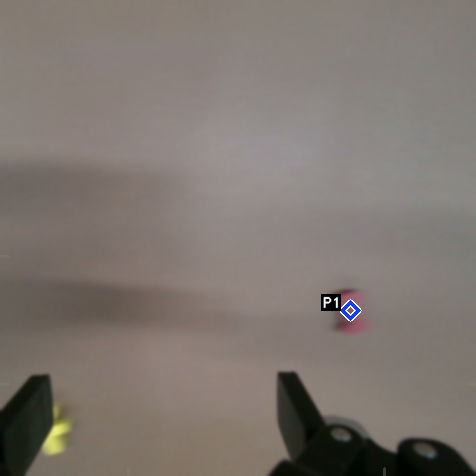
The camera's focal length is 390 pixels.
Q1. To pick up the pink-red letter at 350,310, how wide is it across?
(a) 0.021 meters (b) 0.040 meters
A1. (a)

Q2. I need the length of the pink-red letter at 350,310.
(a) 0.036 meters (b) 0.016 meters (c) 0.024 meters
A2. (a)

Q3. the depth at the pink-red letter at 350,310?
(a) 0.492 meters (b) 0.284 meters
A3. (b)

